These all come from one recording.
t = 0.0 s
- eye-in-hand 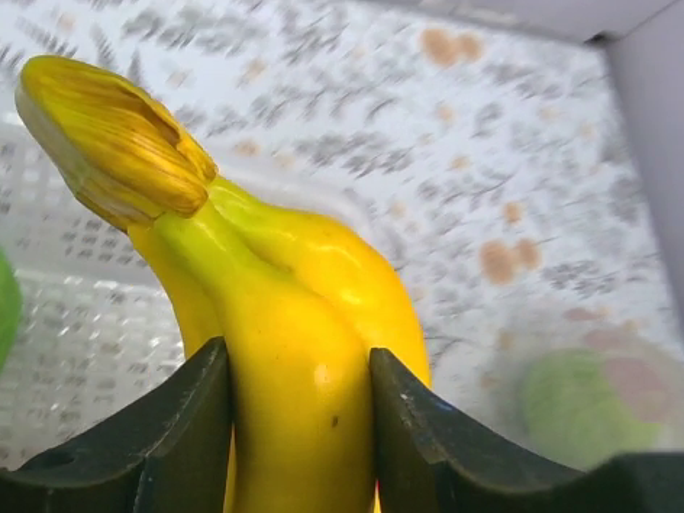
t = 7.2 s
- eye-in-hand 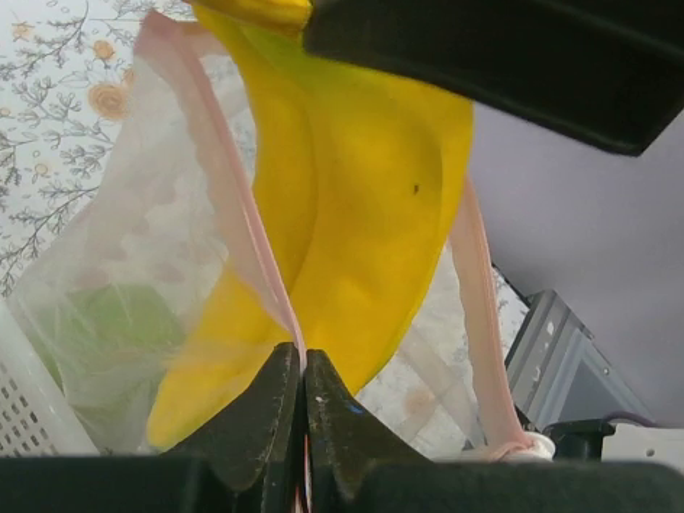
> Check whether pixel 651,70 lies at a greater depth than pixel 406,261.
no
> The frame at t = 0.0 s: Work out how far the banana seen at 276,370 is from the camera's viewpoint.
12.3 cm
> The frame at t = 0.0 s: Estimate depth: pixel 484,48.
56.3 cm
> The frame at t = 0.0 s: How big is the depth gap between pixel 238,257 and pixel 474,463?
5.9 cm
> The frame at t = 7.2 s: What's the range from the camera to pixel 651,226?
63.6 cm
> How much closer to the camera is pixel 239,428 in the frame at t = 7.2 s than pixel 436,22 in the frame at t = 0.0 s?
45.0 cm
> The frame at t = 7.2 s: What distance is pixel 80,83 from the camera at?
48.7 cm
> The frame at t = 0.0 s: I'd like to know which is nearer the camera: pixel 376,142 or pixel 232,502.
pixel 232,502
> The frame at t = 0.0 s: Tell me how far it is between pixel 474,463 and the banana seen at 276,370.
5.9 cm
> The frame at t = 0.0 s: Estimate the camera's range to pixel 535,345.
48.7 cm
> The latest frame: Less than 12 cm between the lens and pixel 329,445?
yes
